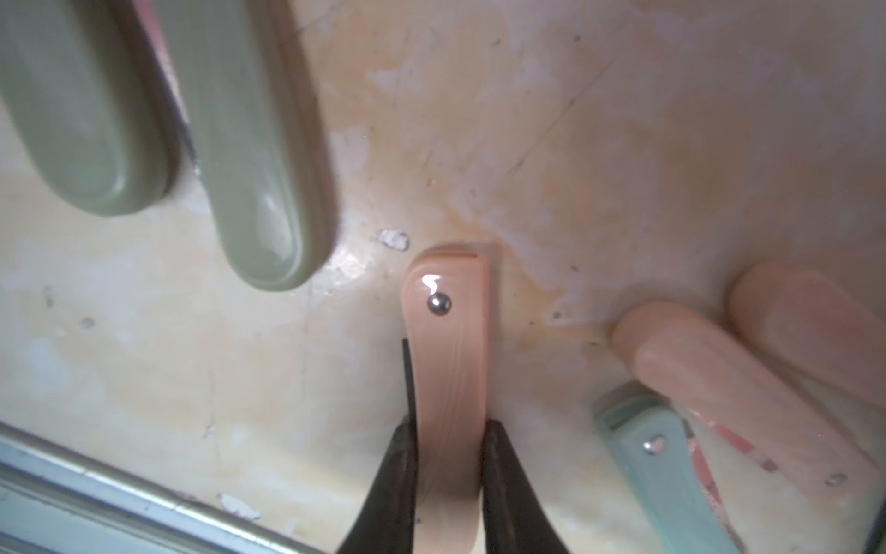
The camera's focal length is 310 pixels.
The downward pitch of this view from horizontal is 72 deg.
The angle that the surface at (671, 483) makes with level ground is 5 deg.
